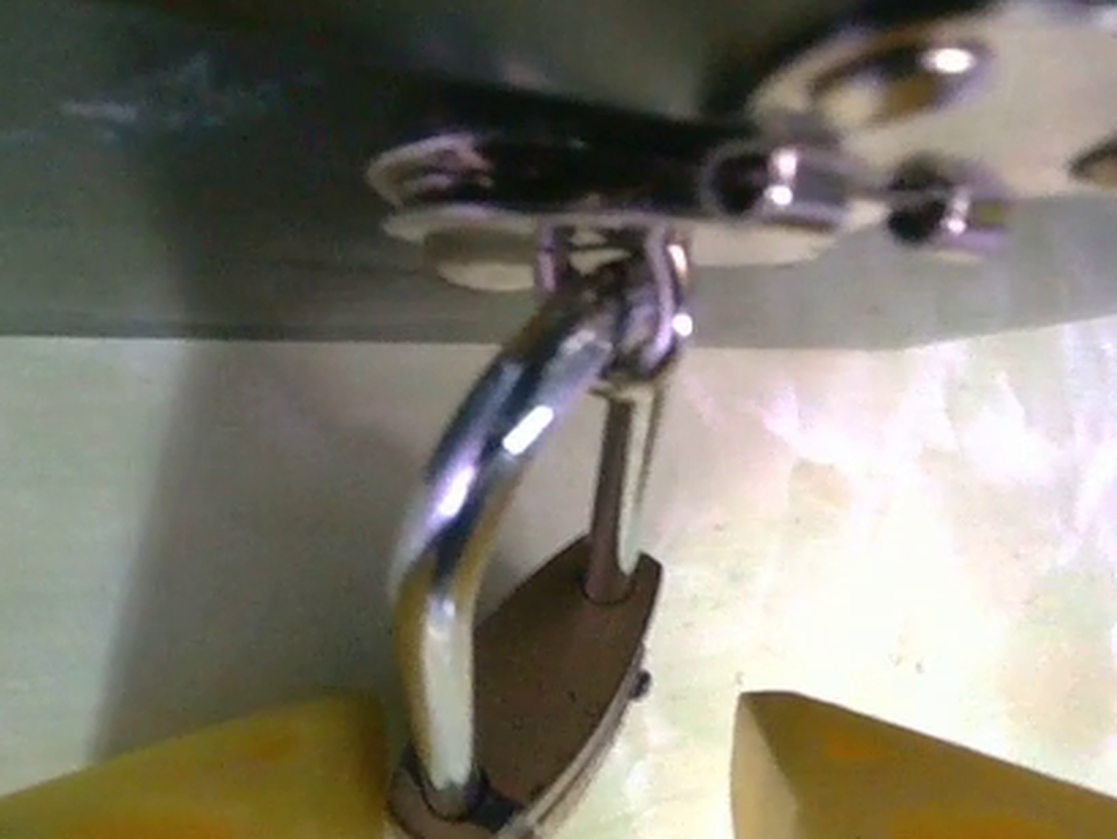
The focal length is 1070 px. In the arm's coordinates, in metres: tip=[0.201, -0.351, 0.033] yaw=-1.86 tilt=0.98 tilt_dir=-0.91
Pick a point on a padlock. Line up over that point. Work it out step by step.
Padlock: at (524, 701)
Spot straight below the gripper: (548, 676)
Error right in the picture ≈ -0.001 m
Error up in the picture ≈ -0.002 m
Picture right, in the arm's axes = (cos(yaw), sin(yaw)) = (cos(-1.86), sin(-1.86)) = (-0.285, -0.958)
Picture up, in the arm's axes = (-sin(yaw), cos(yaw)) = (0.958, -0.285)
Move = error right × picture right + error up × picture up = -0.001 × (-0.285, -0.958) + (-0.002) × (0.958, -0.285) = (-0.002, 0.002) m
Goal = tip + move = (0.201, -0.351) + (-0.002, 0.002) = (0.199, -0.349) m
Distance to move = √((-0.002)² + 0.002²) = 0.003 m
Already lined up (within 0.02 m)? 0.003 < 0.02, so yes
